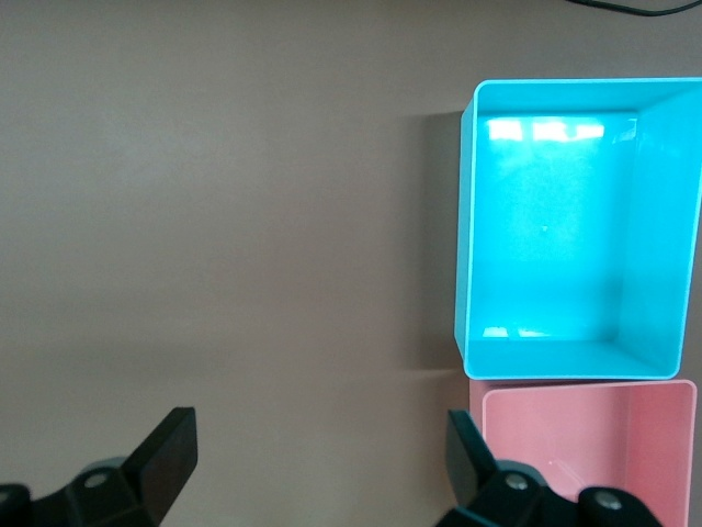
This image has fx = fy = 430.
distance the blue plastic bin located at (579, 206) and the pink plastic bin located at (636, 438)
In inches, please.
13 in
